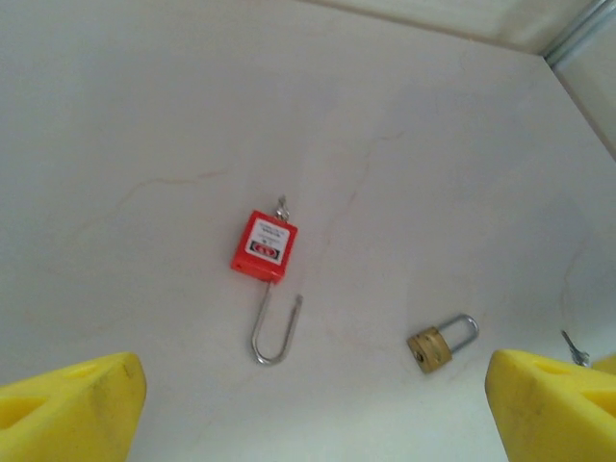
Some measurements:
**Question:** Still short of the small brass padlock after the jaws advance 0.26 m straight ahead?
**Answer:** No.

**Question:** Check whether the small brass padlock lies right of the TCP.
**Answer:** Yes.

